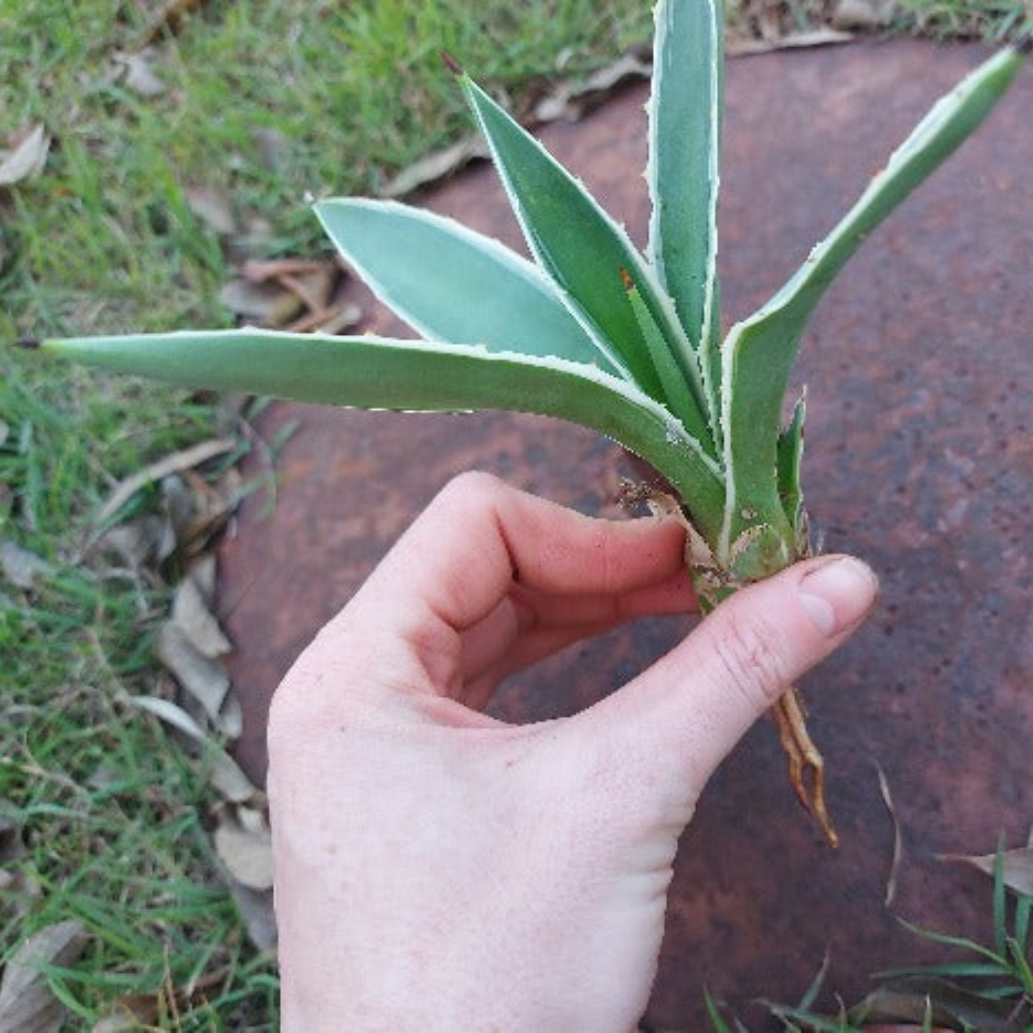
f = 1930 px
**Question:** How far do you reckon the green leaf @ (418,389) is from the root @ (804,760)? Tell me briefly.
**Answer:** Best guess: 0.134 m.

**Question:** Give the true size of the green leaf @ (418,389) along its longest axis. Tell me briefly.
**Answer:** About 0.119 m.

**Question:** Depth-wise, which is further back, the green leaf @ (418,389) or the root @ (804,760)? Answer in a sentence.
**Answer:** The root is the farther one.

